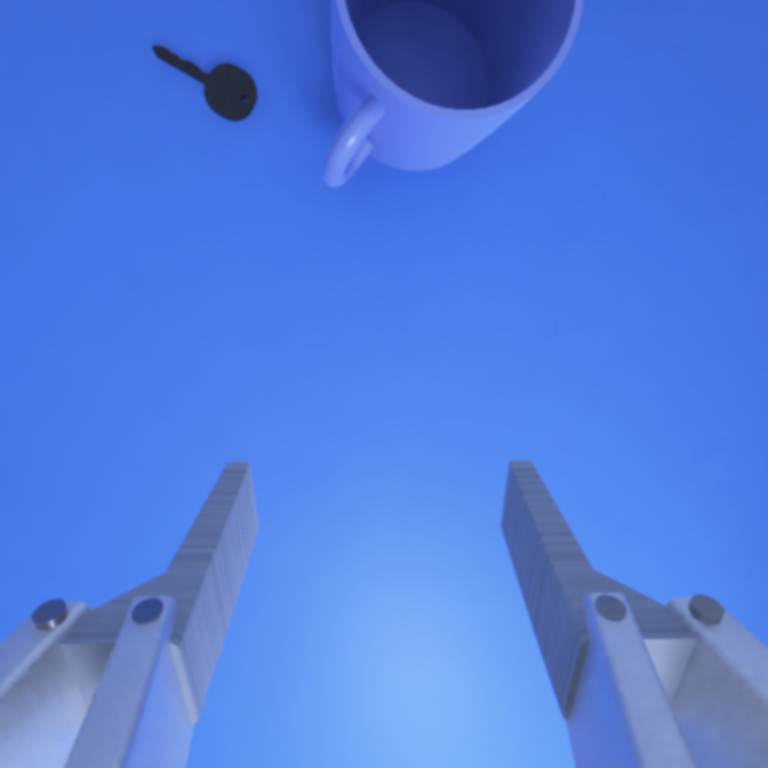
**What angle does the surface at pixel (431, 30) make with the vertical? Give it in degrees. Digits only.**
90

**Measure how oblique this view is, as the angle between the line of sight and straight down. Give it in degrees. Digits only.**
12

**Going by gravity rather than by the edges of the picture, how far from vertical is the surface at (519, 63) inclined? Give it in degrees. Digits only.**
3

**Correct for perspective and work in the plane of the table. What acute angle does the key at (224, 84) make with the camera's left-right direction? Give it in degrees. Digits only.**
27

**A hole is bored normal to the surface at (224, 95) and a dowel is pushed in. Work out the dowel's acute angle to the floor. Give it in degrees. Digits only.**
90

